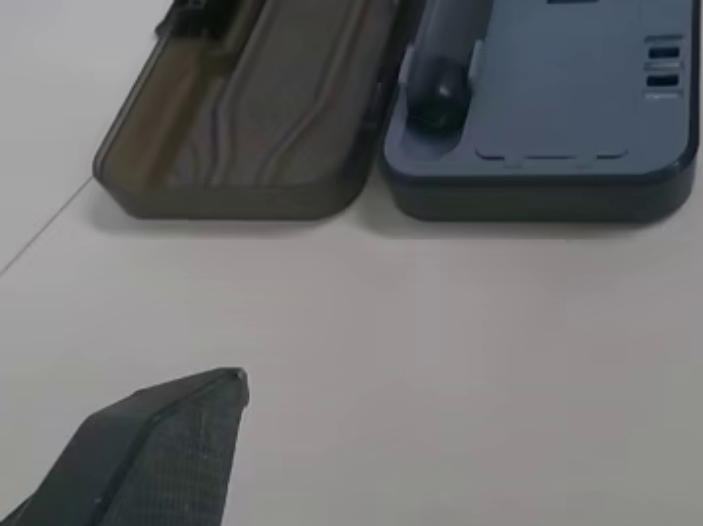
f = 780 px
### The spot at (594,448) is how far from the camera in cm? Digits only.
14.9

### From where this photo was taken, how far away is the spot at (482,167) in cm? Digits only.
19.0

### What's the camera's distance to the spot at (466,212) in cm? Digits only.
19.8

